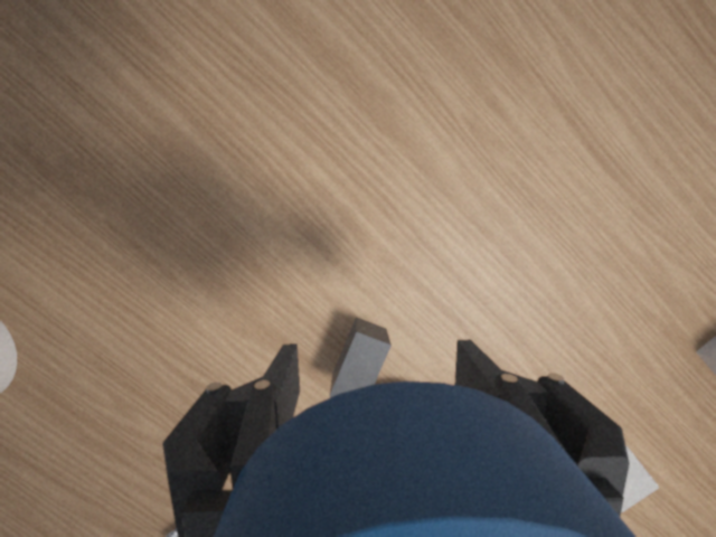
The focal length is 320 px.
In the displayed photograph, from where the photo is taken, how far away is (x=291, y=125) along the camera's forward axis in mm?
229

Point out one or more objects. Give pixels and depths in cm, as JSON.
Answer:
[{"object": "block", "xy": [360, 357], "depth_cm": 22.3}]

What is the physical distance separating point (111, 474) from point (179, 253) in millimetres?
207

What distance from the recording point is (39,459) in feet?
0.89

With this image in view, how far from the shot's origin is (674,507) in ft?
0.94

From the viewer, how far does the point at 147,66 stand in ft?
0.72

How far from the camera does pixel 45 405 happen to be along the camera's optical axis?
0.26 meters

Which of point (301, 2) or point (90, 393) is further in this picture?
point (90, 393)

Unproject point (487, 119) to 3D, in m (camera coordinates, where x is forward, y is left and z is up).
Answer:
(0.230, -0.094, 0.108)

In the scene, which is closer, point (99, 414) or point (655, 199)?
point (655, 199)

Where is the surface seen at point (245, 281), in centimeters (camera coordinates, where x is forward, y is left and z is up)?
(24.7, 8.8, -1.0)

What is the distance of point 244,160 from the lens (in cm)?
23.2

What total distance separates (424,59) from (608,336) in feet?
0.85

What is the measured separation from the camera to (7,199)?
0.769 feet

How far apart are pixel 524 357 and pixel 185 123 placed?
1.042 feet

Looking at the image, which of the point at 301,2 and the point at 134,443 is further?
the point at 134,443

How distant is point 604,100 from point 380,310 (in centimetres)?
22.4

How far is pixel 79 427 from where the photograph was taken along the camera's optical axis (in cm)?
26.6
